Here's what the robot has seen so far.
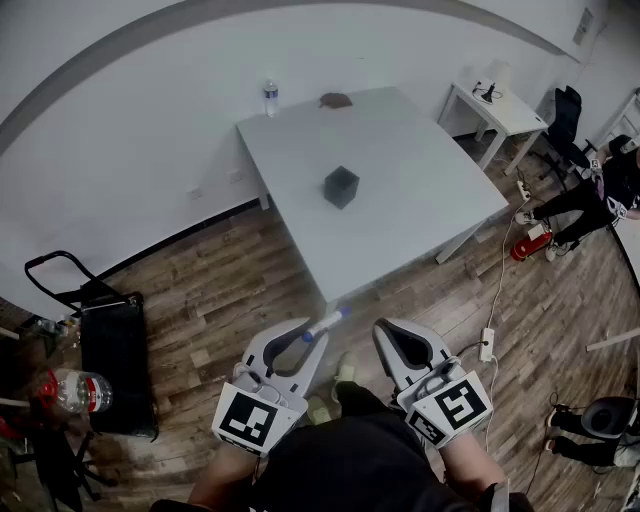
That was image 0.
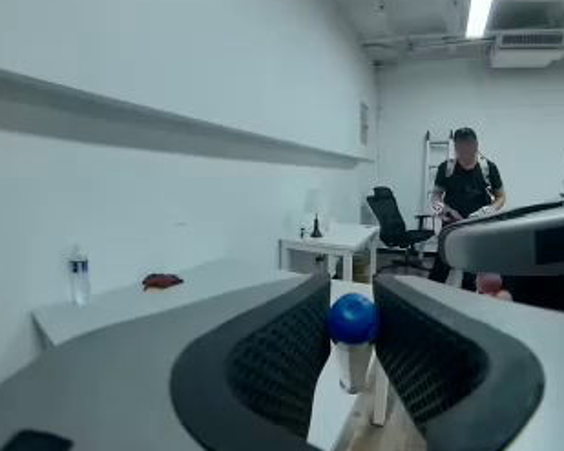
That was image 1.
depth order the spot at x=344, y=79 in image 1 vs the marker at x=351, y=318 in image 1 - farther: The spot at x=344, y=79 in image 1
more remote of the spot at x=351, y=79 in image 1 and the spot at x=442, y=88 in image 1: The spot at x=442, y=88 in image 1
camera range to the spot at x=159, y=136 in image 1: 3.7ft
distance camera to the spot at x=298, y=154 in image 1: 6.8ft
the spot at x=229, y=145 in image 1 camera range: 4.8ft
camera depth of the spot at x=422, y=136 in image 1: 11.0ft
